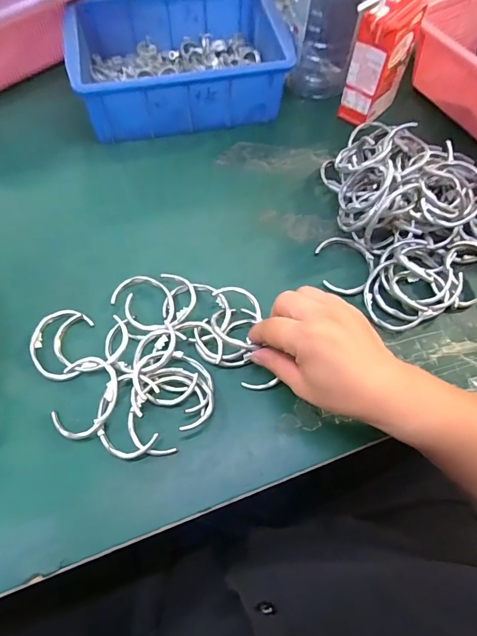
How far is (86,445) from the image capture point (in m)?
0.30

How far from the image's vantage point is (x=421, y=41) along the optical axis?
47.6cm

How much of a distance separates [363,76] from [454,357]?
0.32 metres

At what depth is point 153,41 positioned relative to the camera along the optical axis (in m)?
0.53

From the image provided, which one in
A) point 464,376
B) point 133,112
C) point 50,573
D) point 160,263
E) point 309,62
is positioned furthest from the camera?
point 309,62

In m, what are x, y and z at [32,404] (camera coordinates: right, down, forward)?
(-0.175, 0.074, 0.318)

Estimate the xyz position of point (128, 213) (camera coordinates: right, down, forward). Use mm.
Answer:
(-118, -110, 421)

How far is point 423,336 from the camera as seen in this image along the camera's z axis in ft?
1.19

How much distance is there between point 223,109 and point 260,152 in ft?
0.21

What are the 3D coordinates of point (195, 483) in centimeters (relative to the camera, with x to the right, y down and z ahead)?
(-3.4, 13.0, 29.2)

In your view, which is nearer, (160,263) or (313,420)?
(313,420)

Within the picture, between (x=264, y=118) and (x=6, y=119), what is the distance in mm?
324

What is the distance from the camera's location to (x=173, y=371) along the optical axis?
32.9 cm

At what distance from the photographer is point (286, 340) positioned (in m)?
0.27

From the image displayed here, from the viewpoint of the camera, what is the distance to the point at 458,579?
19.7 centimetres

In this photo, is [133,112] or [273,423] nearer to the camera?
[273,423]

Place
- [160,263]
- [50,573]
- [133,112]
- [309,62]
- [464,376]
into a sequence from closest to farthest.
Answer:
[50,573] → [464,376] → [160,263] → [133,112] → [309,62]

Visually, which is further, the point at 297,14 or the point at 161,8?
the point at 161,8

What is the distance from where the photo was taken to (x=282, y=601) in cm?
21.5

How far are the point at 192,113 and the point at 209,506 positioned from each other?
41.6 centimetres

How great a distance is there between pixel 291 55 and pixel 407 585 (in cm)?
48.9

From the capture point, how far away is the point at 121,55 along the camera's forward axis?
53.3 centimetres

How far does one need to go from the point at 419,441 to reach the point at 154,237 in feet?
1.01
